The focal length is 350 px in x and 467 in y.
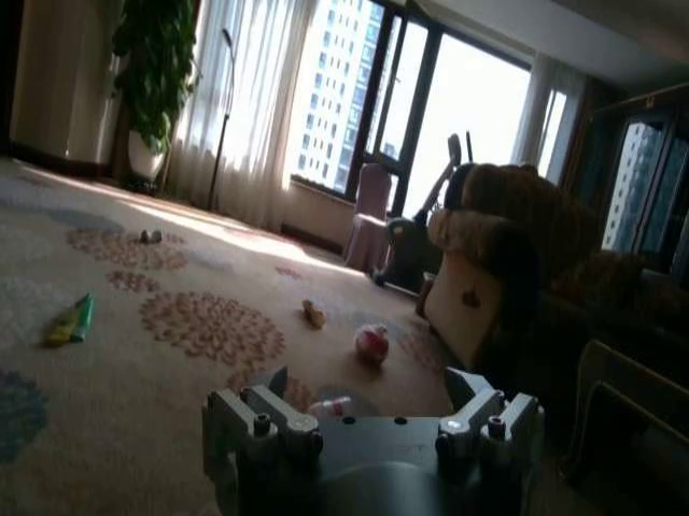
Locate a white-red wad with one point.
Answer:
[374, 344]

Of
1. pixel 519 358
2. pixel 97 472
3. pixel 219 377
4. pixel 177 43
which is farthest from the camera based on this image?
pixel 177 43

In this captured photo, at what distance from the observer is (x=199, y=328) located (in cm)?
132.8

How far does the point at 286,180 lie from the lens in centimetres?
395.7

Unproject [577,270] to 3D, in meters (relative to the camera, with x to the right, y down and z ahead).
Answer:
(1.390, 0.040, 2.107)

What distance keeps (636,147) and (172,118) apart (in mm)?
4511

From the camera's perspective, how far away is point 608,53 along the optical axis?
3374mm

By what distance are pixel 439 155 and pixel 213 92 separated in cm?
266.0

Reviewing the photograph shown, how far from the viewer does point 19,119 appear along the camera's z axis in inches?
109.81

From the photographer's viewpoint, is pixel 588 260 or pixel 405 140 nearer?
pixel 588 260

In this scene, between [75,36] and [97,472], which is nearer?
[97,472]

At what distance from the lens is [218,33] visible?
372.6cm

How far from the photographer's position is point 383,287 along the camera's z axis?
3228 millimetres

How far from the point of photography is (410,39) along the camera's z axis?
4.062m

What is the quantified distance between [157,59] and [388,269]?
8.160 feet

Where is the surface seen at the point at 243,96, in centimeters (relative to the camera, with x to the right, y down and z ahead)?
(-113.9, -135.2, 379.1)

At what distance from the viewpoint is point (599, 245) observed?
2.271 meters

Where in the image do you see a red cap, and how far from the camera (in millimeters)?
[332, 406], 1033 millimeters

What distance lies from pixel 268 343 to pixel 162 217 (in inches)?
68.85

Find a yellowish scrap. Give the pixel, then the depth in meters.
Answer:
(313, 314), 1.786 meters

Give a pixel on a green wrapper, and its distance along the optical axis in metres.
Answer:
[68, 320], 1.039 metres
